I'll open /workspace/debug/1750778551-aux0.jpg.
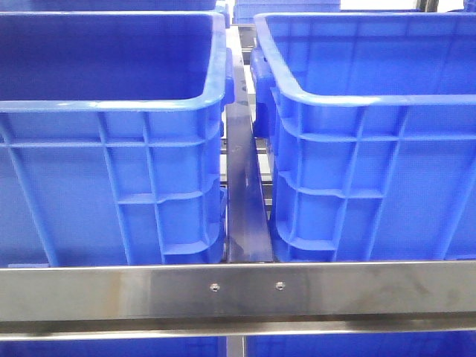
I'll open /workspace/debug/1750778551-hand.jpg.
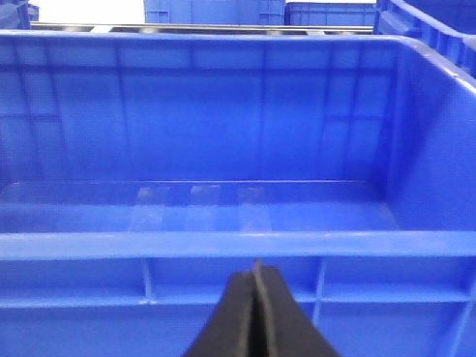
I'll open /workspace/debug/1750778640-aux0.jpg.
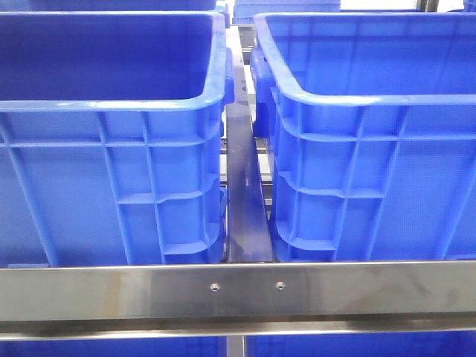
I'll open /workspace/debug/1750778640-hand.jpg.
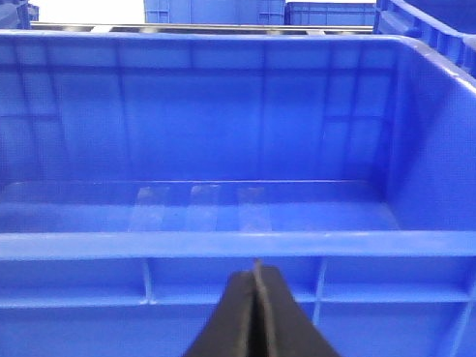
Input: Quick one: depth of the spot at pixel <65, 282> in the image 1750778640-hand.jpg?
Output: The spot at pixel <65, 282> in the image 1750778640-hand.jpg lies at roughly 185 millimetres from the camera.
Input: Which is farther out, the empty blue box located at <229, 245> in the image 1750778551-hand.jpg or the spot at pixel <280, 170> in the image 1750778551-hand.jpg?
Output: Of the empty blue box located at <229, 245> in the image 1750778551-hand.jpg and the spot at pixel <280, 170> in the image 1750778551-hand.jpg, the one with the larger depth is the spot at pixel <280, 170> in the image 1750778551-hand.jpg.
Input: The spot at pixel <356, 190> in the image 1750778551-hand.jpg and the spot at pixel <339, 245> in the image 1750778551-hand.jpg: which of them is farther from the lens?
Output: Seen from the camera, of the spot at pixel <356, 190> in the image 1750778551-hand.jpg and the spot at pixel <339, 245> in the image 1750778551-hand.jpg the further one is the spot at pixel <356, 190> in the image 1750778551-hand.jpg.
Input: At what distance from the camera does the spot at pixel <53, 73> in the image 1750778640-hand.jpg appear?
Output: The spot at pixel <53, 73> in the image 1750778640-hand.jpg is at a depth of 437 millimetres.
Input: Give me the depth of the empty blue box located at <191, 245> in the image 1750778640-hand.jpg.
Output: Relative to the camera, the empty blue box located at <191, 245> in the image 1750778640-hand.jpg sits at a depth of 173 millimetres.
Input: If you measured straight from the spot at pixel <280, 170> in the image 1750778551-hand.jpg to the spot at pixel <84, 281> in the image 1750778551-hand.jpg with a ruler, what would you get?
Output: The real-world distance between the spot at pixel <280, 170> in the image 1750778551-hand.jpg and the spot at pixel <84, 281> in the image 1750778551-hand.jpg is approximately 329 millimetres.
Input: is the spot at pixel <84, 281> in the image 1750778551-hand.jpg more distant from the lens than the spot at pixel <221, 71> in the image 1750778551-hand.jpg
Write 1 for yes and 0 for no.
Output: 0
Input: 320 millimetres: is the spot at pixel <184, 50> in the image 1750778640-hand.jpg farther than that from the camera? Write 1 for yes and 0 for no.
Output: 1
